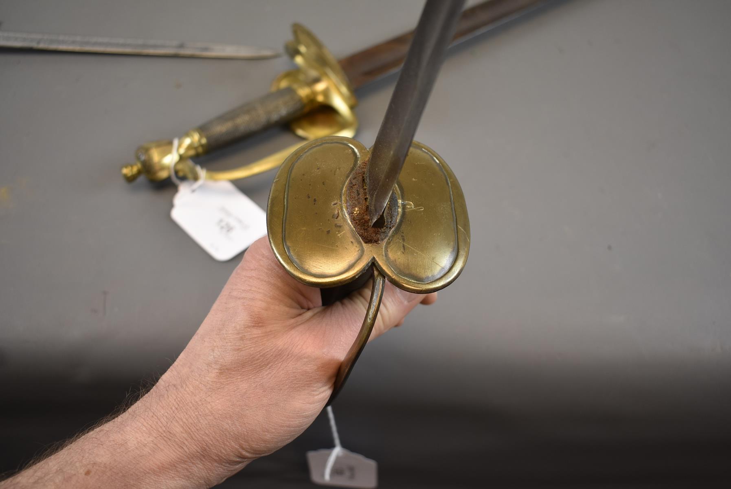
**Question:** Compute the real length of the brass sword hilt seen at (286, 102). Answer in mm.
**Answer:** 165

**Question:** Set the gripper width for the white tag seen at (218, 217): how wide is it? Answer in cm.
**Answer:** 4.7

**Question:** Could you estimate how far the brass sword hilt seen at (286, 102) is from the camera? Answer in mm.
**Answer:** 463

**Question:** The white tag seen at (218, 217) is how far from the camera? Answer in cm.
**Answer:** 45.0

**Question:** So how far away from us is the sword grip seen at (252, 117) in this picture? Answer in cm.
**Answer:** 45.3

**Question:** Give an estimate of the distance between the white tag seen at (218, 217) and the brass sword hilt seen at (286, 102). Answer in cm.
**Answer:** 9.1

